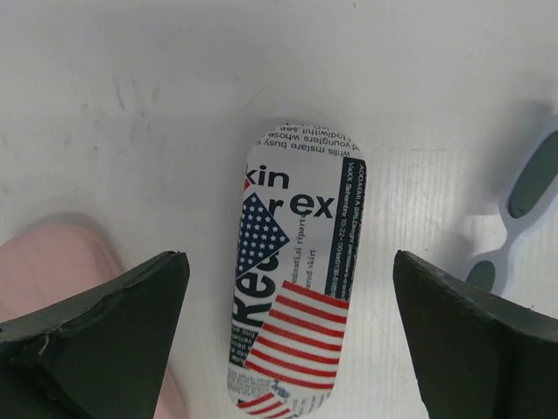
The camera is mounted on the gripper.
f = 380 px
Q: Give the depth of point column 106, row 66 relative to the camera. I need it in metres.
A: About 0.216 m
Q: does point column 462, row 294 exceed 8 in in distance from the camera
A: No
